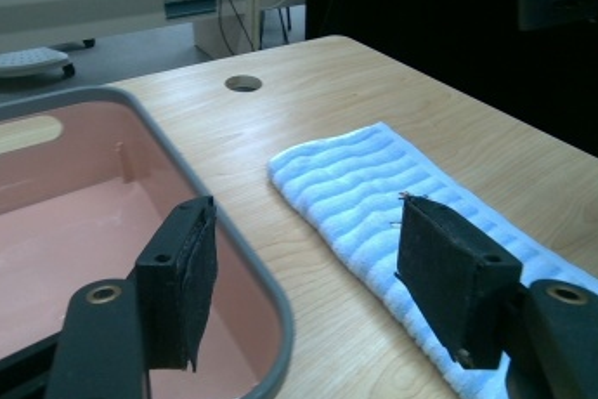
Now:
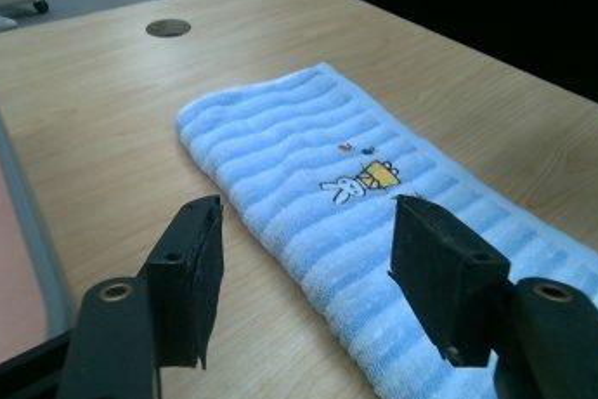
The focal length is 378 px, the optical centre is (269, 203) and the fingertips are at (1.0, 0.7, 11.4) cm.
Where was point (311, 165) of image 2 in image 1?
[382, 208]
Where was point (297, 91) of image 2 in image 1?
[361, 145]
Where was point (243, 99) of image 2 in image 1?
[320, 151]
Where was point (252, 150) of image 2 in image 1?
[334, 193]
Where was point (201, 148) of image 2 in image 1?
[293, 190]
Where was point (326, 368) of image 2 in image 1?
[404, 361]
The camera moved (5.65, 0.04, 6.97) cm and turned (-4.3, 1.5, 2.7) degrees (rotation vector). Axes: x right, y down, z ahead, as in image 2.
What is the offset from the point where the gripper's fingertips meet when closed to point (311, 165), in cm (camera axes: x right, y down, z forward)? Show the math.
Same point in image 1: (382, 208)
Lens distortion: small
With the camera's turn undone = (382, 208) rotated by (4.3, -1.5, -2.7) degrees = (371, 175)
Disparity in x = 371 − 311 = 60 px
Pixels from centre = 371 − 269 = 102 px
Depth = (focal length × move right − pixels from centre × move ahead) ÷ disparity = (378 × 5.65 − 102 × 6.97) ÷ 60 = (2135.7 − 710.94) ÷ 60 = 1424.76 ÷ 60 = 23.7 cm
Right of the camera = (x − centre x) × depth ÷ focal length = (311 − 269) × 23.7 ÷ 378 = 2.6 cm
Down from the camera = (y − centre y) × depth ÷ focal length = (165 − 203) × 23.7 ÷ 378 = -2.4 cm
From the fingertips = (right, down, depth) − fingertips = (2.6, -2.4, 23.7) − (1.0, 0.7, 11.4) = (1.6, -3.1, 12.3) cm
If I closed now, would that point be between the fingertips? no
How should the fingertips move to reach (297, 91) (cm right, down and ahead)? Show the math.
Same point in image 1: (361, 145)
Lens distortion: small
With the camera's turn undone = (361, 145) rotated by (4.3, -1.5, -2.7) degrees = (348, 112)
Disparity in x = 348 − 297 = 51 px
Pixels from centre = 348 − 269 = 79 px
Depth = (focal length × move right − pixels from centre × move ahead) ÷ disparity = (378 × 5.65 − 79 × 6.97) ÷ 51 = (2135.7 − 550.63) ÷ 51 = 1585.07 ÷ 51 = 31.1 cm
Right of the camera = (x − centre x) × depth ÷ focal length = (297 − 269) × 31.1 ÷ 378 = 2.3 cm
Down from the camera = (y − centre y) × depth ÷ focal length = (91 − 203) × 31.1 ÷ 378 = -9.2 cm
From the fingertips = (right, down, depth) − fingertips = (2.3, -9.2, 31.1) − (1.0, 0.7, 11.4) = (1.3, -9.9, 19.7) cm
If I closed now, would that point be between the fingertips? no
